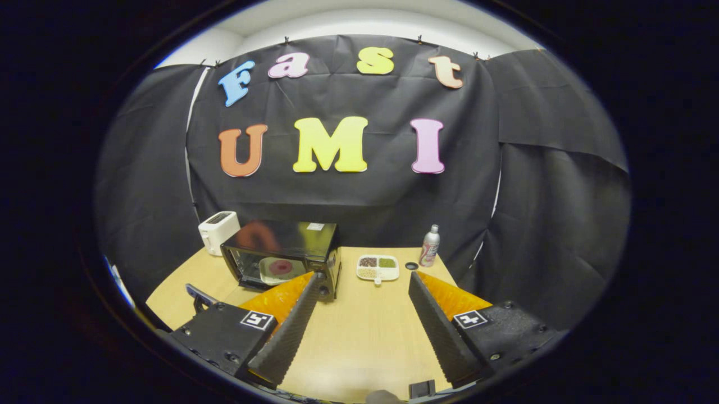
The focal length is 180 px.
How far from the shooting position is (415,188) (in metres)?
0.815

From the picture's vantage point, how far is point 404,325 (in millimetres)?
384

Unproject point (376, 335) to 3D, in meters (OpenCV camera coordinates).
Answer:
(0.040, 0.383, 0.353)

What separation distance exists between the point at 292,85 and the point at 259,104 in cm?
19.7

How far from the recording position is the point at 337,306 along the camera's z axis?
46.0 cm

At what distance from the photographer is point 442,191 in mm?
809

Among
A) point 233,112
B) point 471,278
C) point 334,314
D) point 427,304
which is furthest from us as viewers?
point 471,278

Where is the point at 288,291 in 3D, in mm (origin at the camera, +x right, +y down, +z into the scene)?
(-50, 68, 105)

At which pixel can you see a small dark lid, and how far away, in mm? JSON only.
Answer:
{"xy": [412, 265], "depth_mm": 685}

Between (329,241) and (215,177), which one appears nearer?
(329,241)

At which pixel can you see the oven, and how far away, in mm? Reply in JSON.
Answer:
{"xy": [280, 249], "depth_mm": 432}

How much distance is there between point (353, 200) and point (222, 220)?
63.5 centimetres

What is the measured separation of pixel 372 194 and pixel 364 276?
421mm

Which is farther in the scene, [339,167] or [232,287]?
[339,167]

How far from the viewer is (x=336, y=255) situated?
0.565m

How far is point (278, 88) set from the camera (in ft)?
2.094

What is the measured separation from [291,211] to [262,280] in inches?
16.95

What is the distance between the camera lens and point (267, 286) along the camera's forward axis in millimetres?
467

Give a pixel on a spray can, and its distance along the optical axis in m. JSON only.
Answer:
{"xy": [429, 245], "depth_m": 0.642}

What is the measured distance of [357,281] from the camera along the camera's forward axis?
22.90 inches
